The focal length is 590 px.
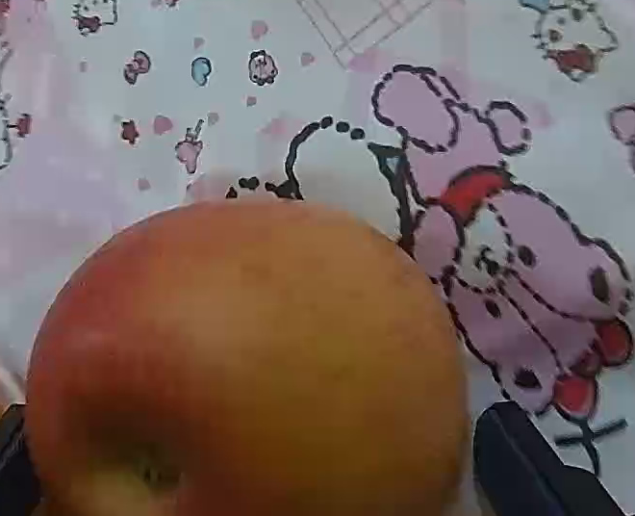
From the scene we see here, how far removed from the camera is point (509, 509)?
0.089m

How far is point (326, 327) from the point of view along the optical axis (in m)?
0.074

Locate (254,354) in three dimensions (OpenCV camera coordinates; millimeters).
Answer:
(-8, 12, 71)

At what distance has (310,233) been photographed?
0.084 meters

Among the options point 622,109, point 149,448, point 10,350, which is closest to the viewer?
point 149,448

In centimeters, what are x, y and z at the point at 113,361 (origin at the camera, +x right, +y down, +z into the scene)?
(-2.6, 1.3, 7.2)

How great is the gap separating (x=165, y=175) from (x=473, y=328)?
0.281 feet

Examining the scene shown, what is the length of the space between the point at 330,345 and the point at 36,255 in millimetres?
119

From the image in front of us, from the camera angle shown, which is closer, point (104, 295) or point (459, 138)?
point (104, 295)

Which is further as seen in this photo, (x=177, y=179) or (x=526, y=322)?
(x=177, y=179)

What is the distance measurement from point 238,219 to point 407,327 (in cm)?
2.9

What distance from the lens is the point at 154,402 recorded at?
7.1 cm

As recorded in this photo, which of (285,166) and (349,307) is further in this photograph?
(285,166)

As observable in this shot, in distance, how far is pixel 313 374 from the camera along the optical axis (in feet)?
0.235

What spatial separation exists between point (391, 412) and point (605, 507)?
0.124ft

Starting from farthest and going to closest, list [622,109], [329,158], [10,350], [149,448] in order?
[10,350], [329,158], [622,109], [149,448]

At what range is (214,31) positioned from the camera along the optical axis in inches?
5.84

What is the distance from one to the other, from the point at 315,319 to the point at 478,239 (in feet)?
0.180

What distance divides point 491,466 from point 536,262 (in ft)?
0.132

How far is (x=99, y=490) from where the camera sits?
0.076 m

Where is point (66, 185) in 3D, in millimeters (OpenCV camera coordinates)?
(-72, -21, 160)

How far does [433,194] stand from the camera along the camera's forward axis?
0.396ft

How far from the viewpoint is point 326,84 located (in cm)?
13.3
